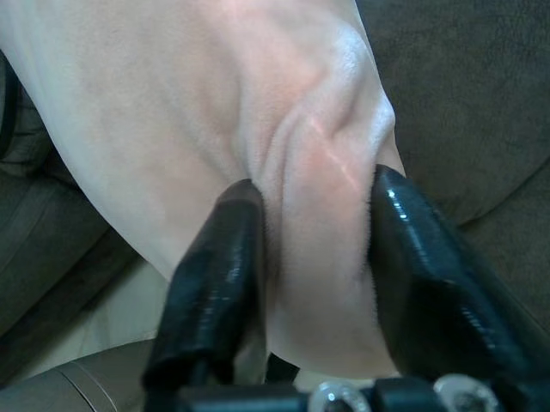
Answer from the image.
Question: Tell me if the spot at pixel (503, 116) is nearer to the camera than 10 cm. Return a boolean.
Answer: false

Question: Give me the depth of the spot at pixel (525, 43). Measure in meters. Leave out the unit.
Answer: 0.238

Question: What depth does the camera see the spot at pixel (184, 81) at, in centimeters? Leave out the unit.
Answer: 10.4

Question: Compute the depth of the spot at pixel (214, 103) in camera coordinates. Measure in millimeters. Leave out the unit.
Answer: 100

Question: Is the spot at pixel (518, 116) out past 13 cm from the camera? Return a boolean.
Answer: true

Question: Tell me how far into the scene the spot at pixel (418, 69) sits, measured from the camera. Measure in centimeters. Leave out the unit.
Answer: 24.9

